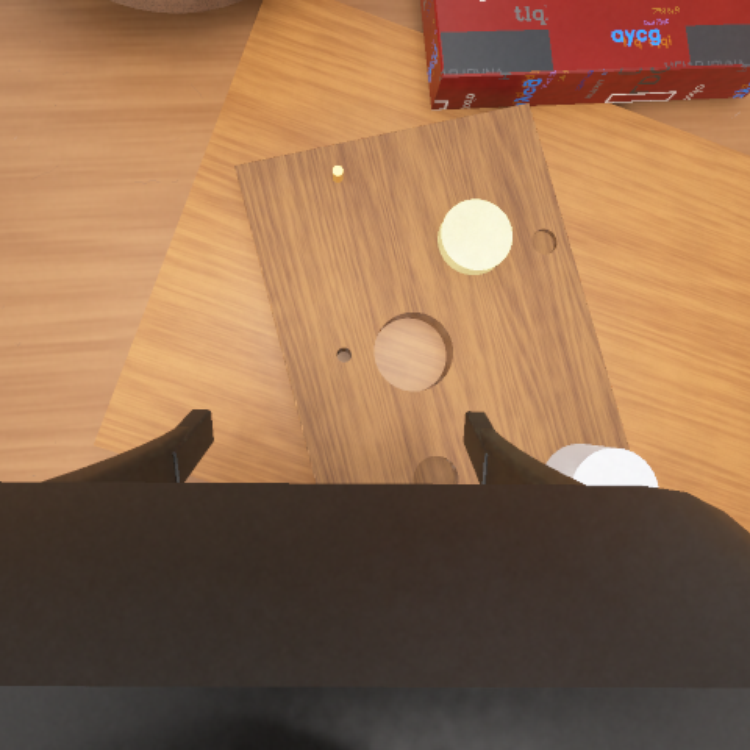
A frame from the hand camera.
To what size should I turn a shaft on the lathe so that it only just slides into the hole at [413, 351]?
35 mm
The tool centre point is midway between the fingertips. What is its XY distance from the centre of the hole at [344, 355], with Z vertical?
29 mm
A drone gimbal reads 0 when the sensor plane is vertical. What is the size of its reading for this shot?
84°
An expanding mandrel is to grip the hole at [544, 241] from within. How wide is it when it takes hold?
12 mm
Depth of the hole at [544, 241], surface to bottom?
3 mm
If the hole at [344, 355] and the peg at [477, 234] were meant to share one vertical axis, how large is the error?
77 mm
